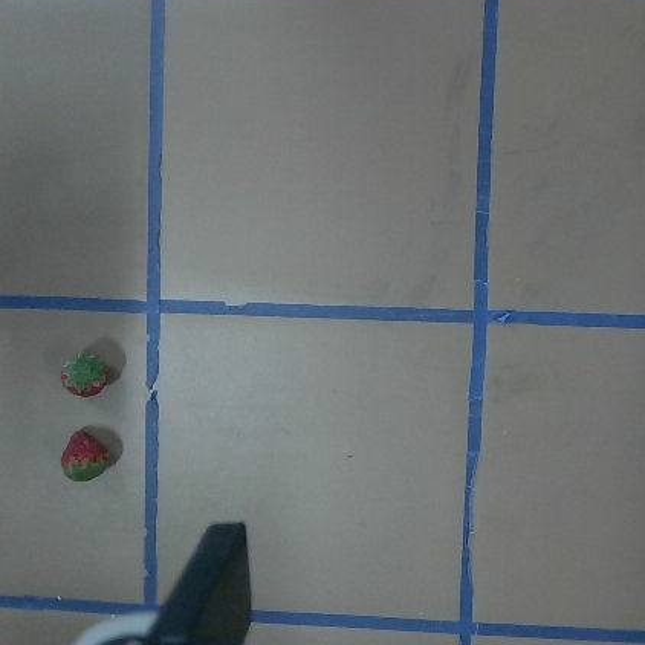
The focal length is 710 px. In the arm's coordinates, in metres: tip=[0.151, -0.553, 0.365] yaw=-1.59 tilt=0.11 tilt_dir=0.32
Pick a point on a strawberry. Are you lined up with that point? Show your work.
Strawberry: pixel (86, 457)
Going straight down, the gripper lands at: (446, 357)
Offset right in the picture ≈ -0.265 m
Offset up in the picture ≈ -0.066 m
Picture right, in the arm's axes = (cos(yaw), sin(yaw)) = (cos(-1.59), sin(-1.59)) = (-0.019, -1.000)
Picture up, in the arm's axes = (-sin(yaw), cos(yaw)) = (1.000, -0.019)
Move = offset right · picture right + offset up · picture up = -0.265 · (-0.019, -1.000) + (-0.066) · (1.000, -0.019) = (-0.061, 0.266) m
Target = tip + move = (0.151, -0.553) + (-0.061, 0.266) = (0.090, -0.287) m
Distance to move = √((-0.061)² + 0.266²) = 0.273 m
Lined up (within 0.02 m)? 0.273 ≥ 0.02, so no
